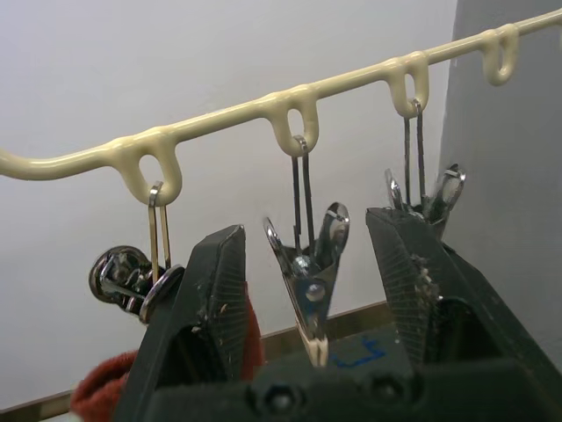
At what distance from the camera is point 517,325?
0.206 ft

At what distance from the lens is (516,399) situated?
47 mm

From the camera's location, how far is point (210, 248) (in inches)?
3.32

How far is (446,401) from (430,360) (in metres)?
0.023

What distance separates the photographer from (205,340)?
66 mm

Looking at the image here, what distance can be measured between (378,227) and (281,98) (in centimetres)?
7.7

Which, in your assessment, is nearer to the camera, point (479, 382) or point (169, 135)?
point (479, 382)

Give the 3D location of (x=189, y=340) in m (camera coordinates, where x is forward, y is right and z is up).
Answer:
(0.065, -0.018, -0.025)

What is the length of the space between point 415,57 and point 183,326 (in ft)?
0.550

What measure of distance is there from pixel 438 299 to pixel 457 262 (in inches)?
0.43

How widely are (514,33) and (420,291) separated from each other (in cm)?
18.4

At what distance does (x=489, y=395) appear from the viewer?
48 mm

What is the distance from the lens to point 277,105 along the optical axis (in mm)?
148

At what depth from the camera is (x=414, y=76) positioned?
0.181m

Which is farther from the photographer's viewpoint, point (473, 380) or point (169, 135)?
point (169, 135)

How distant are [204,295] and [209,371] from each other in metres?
0.016

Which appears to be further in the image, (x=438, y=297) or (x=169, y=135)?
(x=169, y=135)

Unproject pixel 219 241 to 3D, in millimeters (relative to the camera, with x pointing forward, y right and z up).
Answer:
(87, -16, -8)

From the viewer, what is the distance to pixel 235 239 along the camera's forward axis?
0.314 feet

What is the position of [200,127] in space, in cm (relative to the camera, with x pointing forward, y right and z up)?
(14.0, -3.4, 3.3)

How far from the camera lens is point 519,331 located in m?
0.062
